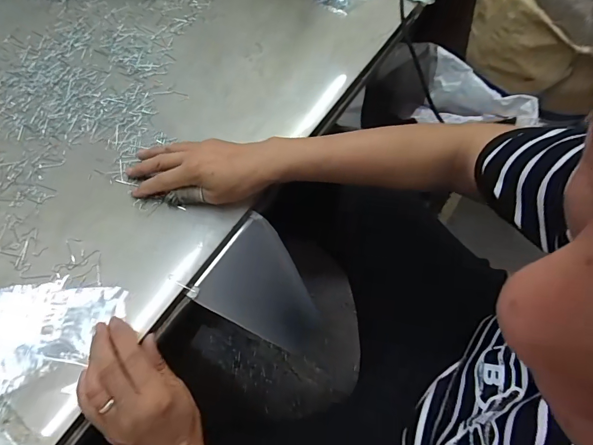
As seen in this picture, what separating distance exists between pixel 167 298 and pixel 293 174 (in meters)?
0.178

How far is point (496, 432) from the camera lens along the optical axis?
267mm

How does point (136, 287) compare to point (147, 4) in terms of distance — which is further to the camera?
point (147, 4)

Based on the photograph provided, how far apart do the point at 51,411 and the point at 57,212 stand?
0.657ft

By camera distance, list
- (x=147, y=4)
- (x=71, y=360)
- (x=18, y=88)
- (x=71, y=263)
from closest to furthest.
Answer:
(x=71, y=360) < (x=71, y=263) < (x=18, y=88) < (x=147, y=4)

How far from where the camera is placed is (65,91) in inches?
18.16

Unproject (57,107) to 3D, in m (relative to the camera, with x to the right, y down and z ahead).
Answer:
(-0.324, -0.155, 0.448)

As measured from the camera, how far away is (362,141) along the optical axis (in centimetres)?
40.2

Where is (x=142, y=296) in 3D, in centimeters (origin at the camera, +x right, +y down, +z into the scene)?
(-15.2, 7.1, 34.6)

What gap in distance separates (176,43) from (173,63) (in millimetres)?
42

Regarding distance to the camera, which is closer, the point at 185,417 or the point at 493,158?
the point at 185,417

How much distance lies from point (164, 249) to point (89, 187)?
0.128 meters

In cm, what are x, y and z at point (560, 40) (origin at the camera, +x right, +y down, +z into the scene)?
(49.0, -34.9, 76.5)

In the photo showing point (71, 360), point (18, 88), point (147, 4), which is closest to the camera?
point (71, 360)

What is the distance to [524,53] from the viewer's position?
31.27 inches

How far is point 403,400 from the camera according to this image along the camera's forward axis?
1.651 ft

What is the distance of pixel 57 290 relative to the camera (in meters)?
0.344

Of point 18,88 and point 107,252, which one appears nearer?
point 107,252

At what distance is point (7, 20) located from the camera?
519 millimetres

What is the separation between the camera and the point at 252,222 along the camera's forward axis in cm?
41.1

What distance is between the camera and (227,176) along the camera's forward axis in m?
0.367

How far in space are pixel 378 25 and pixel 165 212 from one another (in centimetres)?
44.3

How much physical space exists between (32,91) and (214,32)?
27.7 cm
